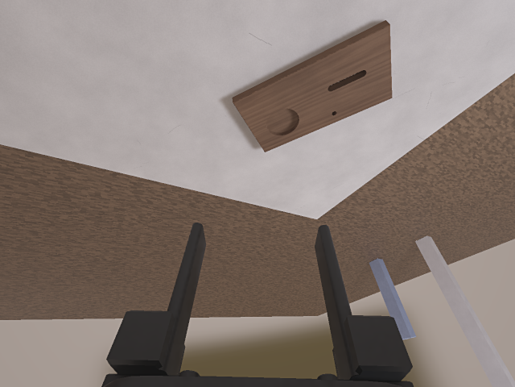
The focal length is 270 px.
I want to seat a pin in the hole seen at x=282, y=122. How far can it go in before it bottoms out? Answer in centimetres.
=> 0.5
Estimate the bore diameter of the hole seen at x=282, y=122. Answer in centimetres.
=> 3.4
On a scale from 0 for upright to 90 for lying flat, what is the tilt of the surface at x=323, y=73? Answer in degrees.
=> 90
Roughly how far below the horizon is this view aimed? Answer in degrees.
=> 36
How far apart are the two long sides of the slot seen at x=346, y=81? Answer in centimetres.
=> 0.7
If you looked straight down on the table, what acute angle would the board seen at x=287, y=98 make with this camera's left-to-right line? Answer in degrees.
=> 25
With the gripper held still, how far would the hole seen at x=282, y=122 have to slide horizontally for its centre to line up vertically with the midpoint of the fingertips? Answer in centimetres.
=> 7.4
